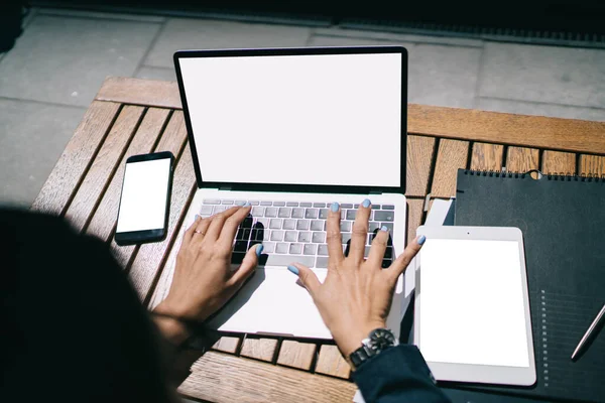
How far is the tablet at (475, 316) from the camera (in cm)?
87.2
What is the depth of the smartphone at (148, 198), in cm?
117.8
